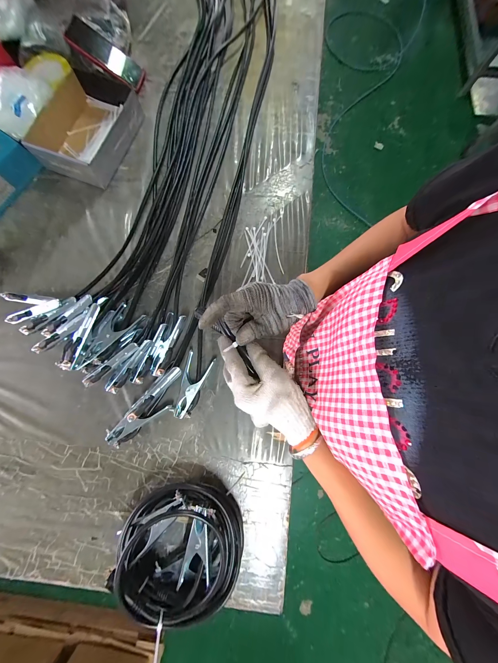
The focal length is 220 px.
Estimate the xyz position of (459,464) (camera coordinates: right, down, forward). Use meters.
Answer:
(0.131, 0.083, 0.137)

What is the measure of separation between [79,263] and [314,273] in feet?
1.797

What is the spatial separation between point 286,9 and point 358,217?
0.948m

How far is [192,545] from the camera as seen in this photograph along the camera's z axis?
36.9 centimetres

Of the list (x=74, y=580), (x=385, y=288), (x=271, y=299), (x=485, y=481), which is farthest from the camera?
(x=74, y=580)

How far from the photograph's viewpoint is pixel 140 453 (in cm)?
44.4

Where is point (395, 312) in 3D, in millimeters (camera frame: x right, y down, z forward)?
(127, -16, 191)

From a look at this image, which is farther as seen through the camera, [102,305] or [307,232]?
[307,232]

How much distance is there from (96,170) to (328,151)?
153.2 cm

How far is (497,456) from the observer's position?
123 mm

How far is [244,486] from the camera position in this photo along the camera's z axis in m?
0.439

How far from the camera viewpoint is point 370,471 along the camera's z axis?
0.596 ft

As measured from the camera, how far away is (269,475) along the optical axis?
44.4 cm

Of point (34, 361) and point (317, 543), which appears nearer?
point (34, 361)

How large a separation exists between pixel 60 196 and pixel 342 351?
0.735m

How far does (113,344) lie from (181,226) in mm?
320

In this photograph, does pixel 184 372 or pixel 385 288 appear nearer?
pixel 385 288

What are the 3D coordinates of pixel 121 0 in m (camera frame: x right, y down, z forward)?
(-0.412, -1.067, 0.713)

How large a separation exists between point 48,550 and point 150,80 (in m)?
1.140

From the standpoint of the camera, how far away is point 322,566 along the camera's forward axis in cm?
111.2

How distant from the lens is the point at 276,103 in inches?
23.43

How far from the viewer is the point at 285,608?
1.016 meters

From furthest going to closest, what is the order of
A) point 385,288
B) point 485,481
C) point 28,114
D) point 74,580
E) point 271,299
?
point 28,114
point 74,580
point 271,299
point 385,288
point 485,481
